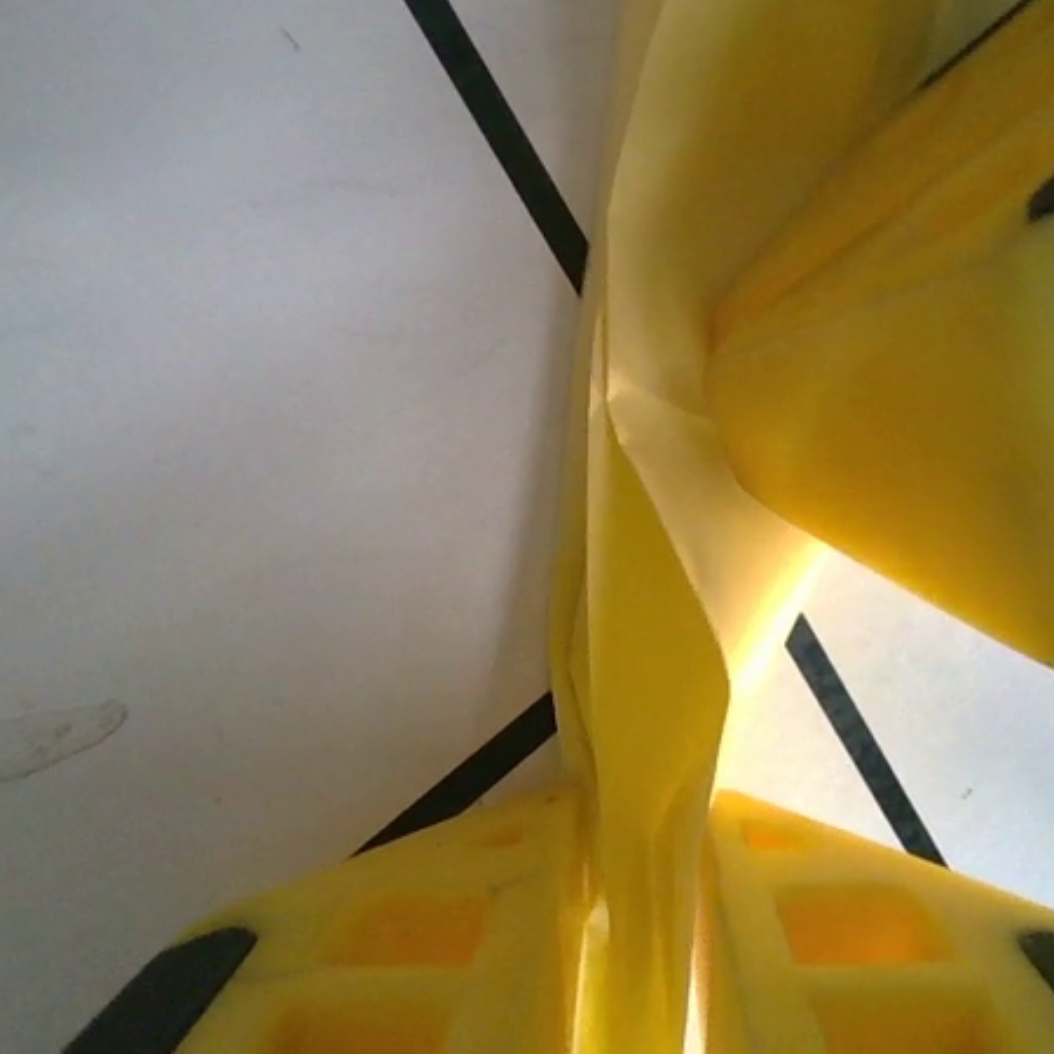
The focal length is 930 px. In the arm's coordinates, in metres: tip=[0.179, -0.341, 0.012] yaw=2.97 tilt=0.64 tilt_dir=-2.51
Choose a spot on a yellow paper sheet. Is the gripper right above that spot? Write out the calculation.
Yellow paper sheet: pixel (645, 635)
Going straight down, the gripper lands at: (630, 834)
Error right in the picture: about 0.001 m
Error up in the picture: about 0.020 m
Picture right, in the arm's axes = (cos(yaw), sin(yaw)) = (cos(2.97), sin(2.97)) = (-0.985, 0.171)
Picture up, in the arm's axes = (-sin(yaw), cos(yaw)) = (-0.171, -0.985)
Move = error right * picture right + error up * picture up = 0.001 * (-0.985, 0.171) + 0.020 * (-0.171, -0.985) = (-0.004, -0.020) m
New position = tip + move = (0.179, -0.341) + (-0.004, -0.020) = (0.175, -0.361) m
Distance to move = sqrt((-0.004)^2 + (-0.020)^2) = 0.02040 m
Lined up (within 0.02 m)? 0.02040 >= 0.02, so no
